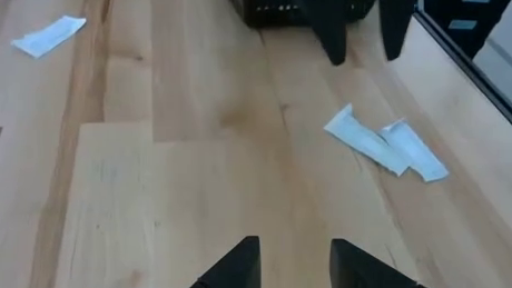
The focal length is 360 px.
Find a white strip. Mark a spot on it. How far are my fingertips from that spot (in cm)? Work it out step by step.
Where the fingertips would meet: pixel (299, 253), depth ≈ 11.0 cm
White strip: pixel (345, 127), depth ≈ 25.2 cm
Forward = object depth − fingertip depth = 25.2 − 11.0 = 14.2 cm
Right of the fingertips ≈ 4.6 cm
Down from the fingertips ≈ -6.3 cm
Total distance = √(forward² + right² + down²) = √(14.2² + 4.6² + (-6.3)²) = 16.2 cm
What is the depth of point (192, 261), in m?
0.176
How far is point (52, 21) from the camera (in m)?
0.291
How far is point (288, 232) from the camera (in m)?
0.193
